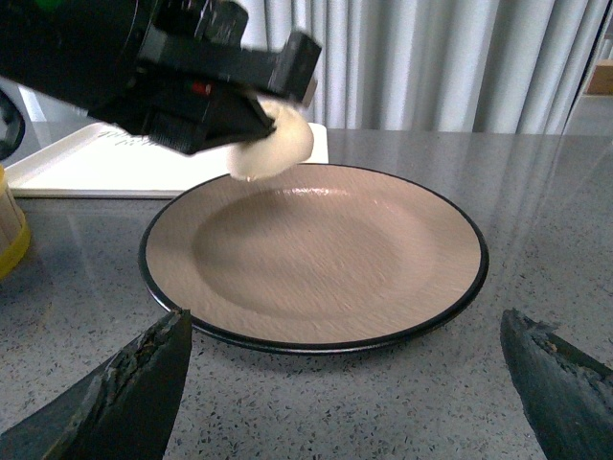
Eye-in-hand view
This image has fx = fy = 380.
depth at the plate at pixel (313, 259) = 0.284 m
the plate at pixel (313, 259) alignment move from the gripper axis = 0.003 m to the left / 0.089 m down
